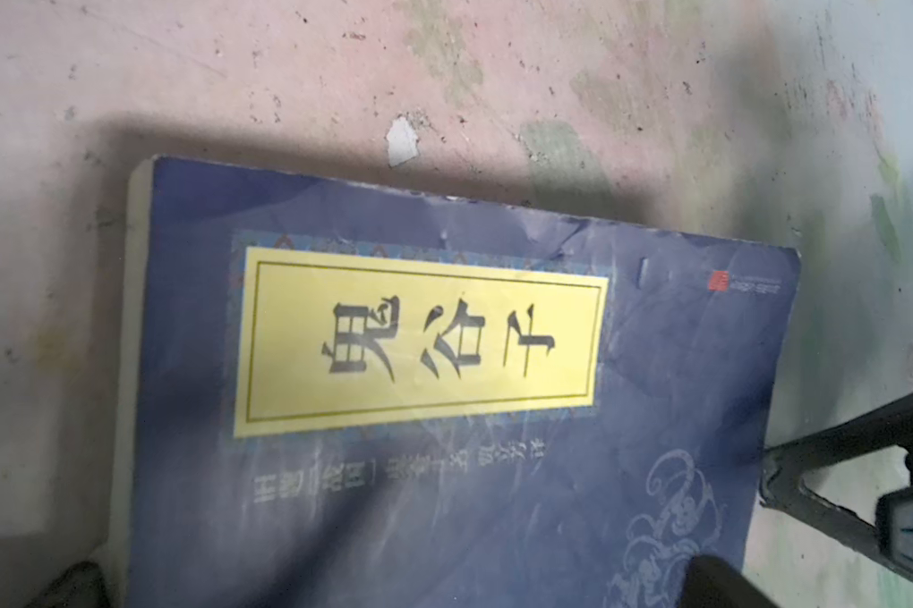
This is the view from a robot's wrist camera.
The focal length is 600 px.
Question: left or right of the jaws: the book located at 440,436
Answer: right

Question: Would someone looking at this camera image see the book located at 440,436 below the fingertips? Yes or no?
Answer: no

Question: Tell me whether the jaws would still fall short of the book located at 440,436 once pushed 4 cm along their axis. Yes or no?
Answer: no

